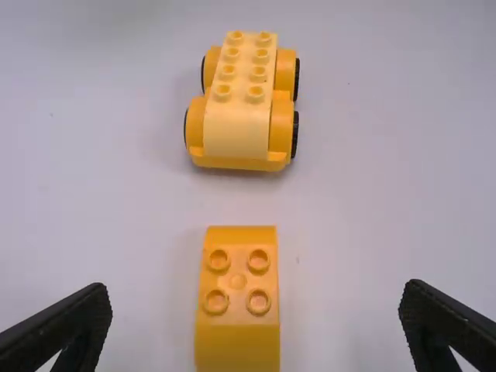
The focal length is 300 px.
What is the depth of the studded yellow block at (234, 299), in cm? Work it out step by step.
True size ≈ 3.0 cm
Endpoints: (198, 299), (278, 299)
Size in the image = 278 - 198 = 80 px
Depth = focal length * true size / size in the image = 300 * 3.0 / 80 = 11.2 cm
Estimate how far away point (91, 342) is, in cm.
8.5
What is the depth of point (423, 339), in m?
0.084
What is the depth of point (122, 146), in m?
0.186
